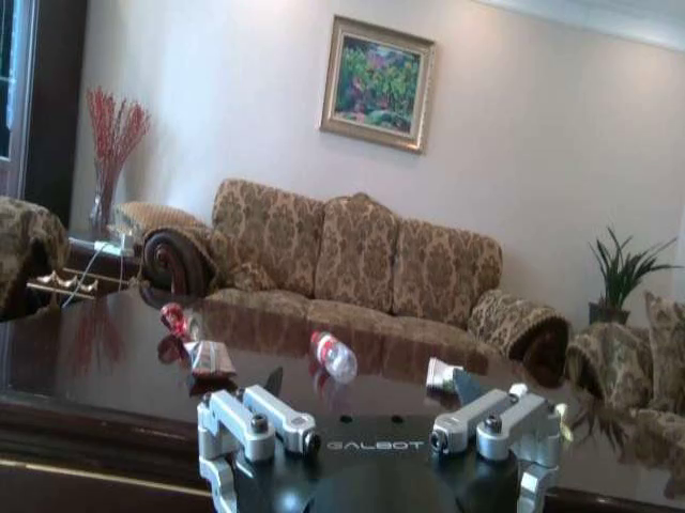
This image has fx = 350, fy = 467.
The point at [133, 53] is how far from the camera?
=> Looking through the camera, the point at [133, 53] is about 2.56 metres away.
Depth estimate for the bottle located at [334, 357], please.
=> The depth of the bottle located at [334, 357] is 0.85 metres.
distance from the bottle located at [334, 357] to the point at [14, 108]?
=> A string stretched from the bottle located at [334, 357] to the point at [14, 108] would measure 2.59 metres.
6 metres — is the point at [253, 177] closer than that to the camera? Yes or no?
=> yes
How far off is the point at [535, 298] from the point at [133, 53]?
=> Straight-line distance, the point at [133, 53] to the point at [535, 298]: 3.36 metres.
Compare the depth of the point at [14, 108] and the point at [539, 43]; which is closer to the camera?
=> Checking the point at [14, 108] against the point at [539, 43], the one with less depth is the point at [14, 108].
